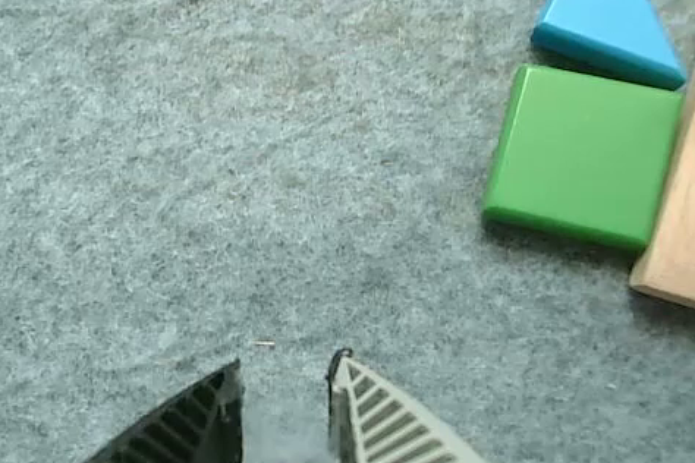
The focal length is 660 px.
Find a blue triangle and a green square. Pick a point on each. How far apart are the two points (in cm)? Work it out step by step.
Blue triangle: pixel (600, 21), depth ≈ 14.7 cm
Green square: pixel (587, 139), depth ≈ 14.5 cm
Gap across the image ≈ 2.7 cm
Depth gap = 14.7 − 14.5 = 0.2 cm
Straight-line distance = √(gap across the image² + depth gap²) = √(2.7² + 0.2²) = 2.7 cm
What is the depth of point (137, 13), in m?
0.175
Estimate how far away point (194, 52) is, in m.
0.171
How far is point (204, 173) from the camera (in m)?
0.167
